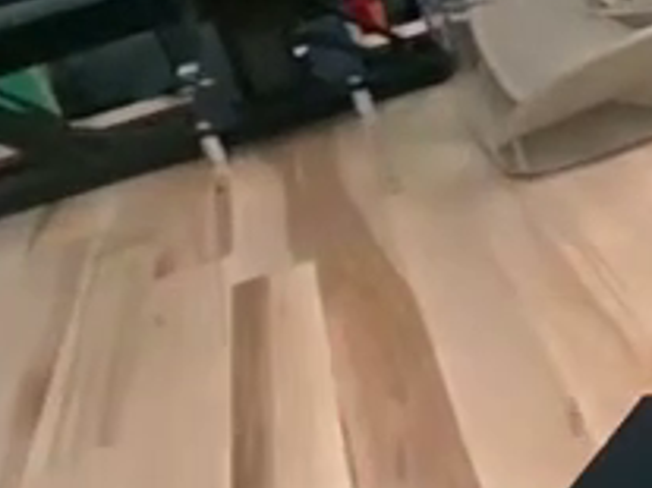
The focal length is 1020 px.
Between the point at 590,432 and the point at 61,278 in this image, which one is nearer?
the point at 590,432

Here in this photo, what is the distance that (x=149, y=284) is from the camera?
0.606 metres

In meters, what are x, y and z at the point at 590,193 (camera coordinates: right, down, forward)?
(0.139, -0.027, 0.527)

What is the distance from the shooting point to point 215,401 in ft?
1.549

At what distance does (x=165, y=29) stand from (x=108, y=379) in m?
0.672

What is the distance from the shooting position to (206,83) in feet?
2.670

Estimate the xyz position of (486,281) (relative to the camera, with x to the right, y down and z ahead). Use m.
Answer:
(0.077, 0.018, 0.483)

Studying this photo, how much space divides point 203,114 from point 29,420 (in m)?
0.318

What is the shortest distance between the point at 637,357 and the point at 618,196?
14.6 centimetres

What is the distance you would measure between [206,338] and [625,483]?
1.497 feet

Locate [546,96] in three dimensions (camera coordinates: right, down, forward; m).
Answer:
(0.120, -0.081, 0.549)

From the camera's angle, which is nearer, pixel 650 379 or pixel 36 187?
pixel 650 379

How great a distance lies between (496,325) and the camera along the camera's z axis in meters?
0.446

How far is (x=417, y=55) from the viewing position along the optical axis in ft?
2.563

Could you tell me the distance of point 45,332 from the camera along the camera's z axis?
1.951 ft

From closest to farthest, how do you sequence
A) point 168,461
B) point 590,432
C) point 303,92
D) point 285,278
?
1. point 590,432
2. point 168,461
3. point 285,278
4. point 303,92

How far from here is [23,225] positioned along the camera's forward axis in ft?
2.506

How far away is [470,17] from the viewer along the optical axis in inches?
24.83

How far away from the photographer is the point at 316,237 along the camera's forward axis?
590mm

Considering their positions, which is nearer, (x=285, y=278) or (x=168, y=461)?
(x=168, y=461)

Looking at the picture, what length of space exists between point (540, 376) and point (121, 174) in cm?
45.9

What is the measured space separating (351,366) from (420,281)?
68 mm

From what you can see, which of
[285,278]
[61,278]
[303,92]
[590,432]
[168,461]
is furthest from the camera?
[303,92]
